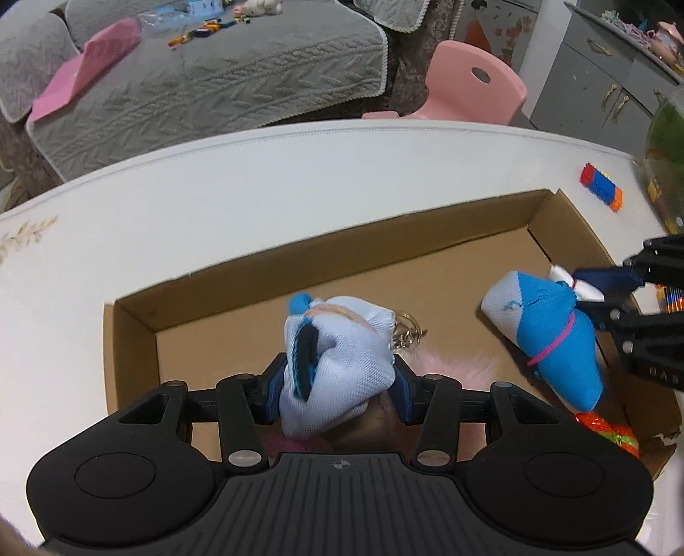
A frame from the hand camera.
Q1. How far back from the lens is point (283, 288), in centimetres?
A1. 18.9

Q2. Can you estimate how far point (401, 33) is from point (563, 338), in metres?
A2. 0.911

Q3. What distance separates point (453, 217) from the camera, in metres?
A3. 0.195

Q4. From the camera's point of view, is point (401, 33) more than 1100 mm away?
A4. No.

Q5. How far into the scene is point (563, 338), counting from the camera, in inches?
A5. 5.7

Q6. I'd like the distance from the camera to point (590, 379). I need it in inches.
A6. 5.5

